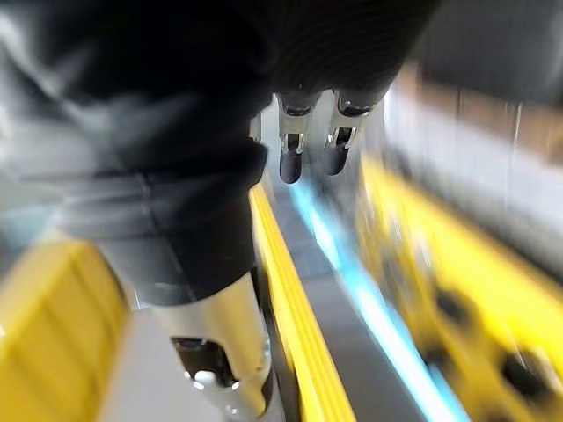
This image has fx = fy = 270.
| how much farther the point at 432,228 is than the point at 166,215 | 63.6 cm |
| how much farther the point at 162,287 is than the point at 255,75 | 3.2 cm |
| how much farther the point at 441,280 is than the point at 339,69 | 61.8 cm |
| d(the point at 195,189, the point at 441,280) | 78.9 cm |
| viewer distance to the point at 195,189 | 6.3 cm |
| Euclidean the point at 432,228–the point at 339,69 | 75.0 cm |
